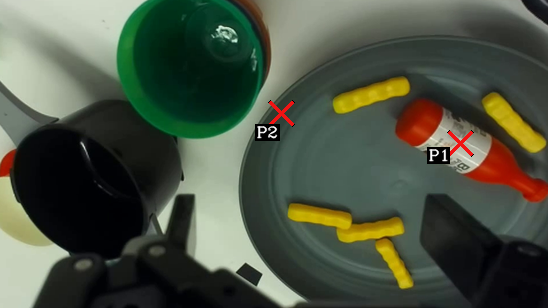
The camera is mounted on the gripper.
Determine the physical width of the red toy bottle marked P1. About 3.2 cm
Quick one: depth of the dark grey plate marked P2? About 31.1 cm
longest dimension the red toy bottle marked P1 About 10.8 cm
